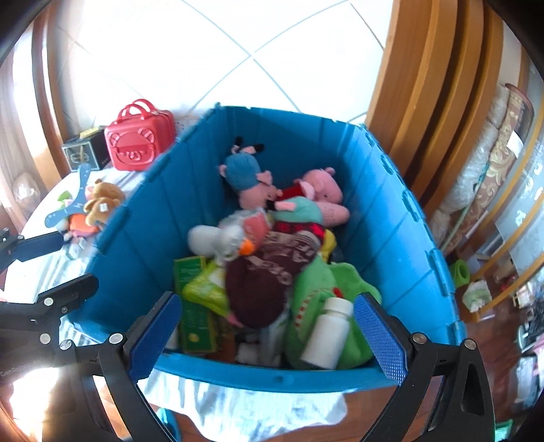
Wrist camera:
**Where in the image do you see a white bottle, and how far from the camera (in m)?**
(328, 334), 0.243 meters

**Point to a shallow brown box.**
not in frame

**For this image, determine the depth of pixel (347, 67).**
0.503 meters

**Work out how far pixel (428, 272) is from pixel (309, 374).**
0.187 meters

